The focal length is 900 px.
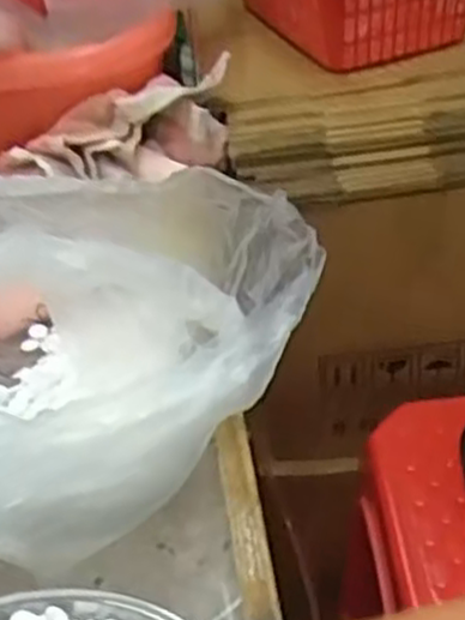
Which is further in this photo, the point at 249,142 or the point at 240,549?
the point at 249,142

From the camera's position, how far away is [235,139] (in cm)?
76.9

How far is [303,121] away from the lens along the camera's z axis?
30.48 inches

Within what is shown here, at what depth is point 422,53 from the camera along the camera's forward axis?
32.58 inches

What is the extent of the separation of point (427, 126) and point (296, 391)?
300 mm

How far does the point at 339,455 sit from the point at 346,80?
392 millimetres

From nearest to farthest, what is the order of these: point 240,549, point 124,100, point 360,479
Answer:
1. point 240,549
2. point 124,100
3. point 360,479

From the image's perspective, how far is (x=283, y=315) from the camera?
1.739 ft

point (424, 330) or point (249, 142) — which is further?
point (424, 330)

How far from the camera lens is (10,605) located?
1.515 feet

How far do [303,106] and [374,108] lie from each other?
2.39 inches

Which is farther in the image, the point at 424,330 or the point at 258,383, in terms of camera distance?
the point at 424,330

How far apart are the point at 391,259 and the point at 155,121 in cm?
23.7

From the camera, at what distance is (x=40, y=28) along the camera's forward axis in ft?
2.600

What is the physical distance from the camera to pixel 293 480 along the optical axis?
0.949m

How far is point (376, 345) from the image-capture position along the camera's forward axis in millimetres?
890

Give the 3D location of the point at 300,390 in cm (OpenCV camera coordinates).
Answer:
(7.0, 8.3, 92.7)

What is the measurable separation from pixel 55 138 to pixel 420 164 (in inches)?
11.71

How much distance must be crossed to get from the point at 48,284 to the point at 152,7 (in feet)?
1.035

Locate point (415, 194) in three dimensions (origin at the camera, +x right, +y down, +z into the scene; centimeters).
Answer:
(15.7, -9.7, 78.5)

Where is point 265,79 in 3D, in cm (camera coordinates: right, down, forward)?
(3.2, -20.6, 85.9)

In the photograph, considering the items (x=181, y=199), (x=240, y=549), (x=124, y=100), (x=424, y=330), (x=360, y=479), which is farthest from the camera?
(x=360, y=479)

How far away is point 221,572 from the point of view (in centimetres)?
50.5
